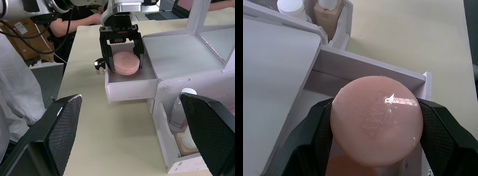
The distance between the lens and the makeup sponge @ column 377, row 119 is 8.2 cm.
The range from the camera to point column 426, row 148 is 8.5 cm.
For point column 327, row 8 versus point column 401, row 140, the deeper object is point column 327, row 8.
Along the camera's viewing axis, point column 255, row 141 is 7.5 cm out.
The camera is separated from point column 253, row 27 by 10.5 cm.
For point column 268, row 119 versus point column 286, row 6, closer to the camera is point column 268, row 119.
